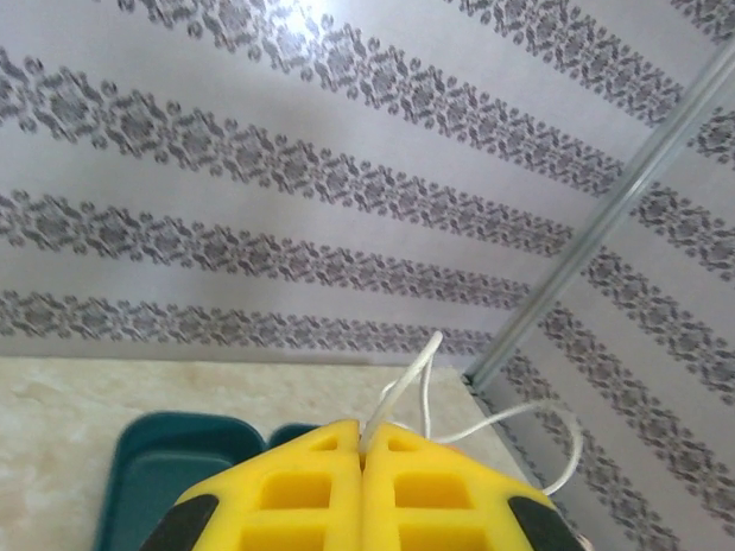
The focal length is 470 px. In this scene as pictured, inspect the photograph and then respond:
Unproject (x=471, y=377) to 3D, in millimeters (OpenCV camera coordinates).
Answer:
(231, 224, 1037)

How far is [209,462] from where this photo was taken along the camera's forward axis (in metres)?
0.57

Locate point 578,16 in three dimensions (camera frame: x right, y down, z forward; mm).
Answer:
(266, -327, 587)

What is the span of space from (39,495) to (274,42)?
522mm

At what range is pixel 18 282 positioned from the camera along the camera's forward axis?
0.52m

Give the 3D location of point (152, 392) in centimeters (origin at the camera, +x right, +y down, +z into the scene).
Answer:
(-29.0, 15.8, 62.2)

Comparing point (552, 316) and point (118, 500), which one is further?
point (552, 316)

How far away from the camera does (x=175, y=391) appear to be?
64.0 cm

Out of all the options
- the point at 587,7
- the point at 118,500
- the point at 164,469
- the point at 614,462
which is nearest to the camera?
the point at 118,500

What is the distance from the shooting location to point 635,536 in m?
0.75

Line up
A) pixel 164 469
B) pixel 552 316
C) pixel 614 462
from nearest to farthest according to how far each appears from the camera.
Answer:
1. pixel 164 469
2. pixel 614 462
3. pixel 552 316

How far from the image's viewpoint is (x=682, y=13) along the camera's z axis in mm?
645

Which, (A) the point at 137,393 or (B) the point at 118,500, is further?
(A) the point at 137,393

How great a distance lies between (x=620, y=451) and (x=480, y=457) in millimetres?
231

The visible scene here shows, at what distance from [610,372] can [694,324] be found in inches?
6.07

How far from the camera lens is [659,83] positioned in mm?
710

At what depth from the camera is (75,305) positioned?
1.850 feet

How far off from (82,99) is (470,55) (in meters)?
0.43

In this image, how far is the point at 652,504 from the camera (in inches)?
28.92

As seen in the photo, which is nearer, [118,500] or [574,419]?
[118,500]

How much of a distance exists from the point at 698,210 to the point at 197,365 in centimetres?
80.9

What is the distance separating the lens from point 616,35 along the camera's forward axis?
0.63 meters

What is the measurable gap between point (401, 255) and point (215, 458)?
390mm
